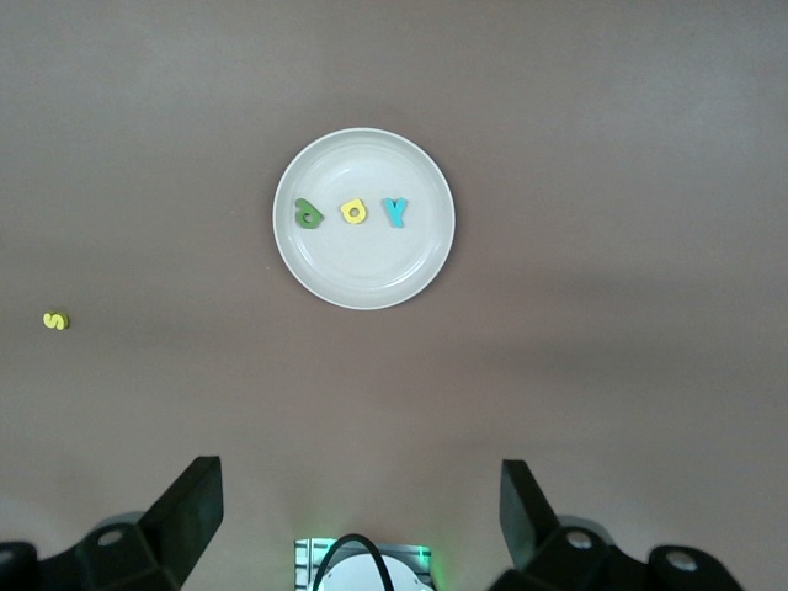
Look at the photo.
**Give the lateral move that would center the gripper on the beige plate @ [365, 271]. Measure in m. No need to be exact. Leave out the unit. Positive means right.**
-0.02

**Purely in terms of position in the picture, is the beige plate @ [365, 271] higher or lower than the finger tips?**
higher

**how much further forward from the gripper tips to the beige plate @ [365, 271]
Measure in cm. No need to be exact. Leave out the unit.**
40

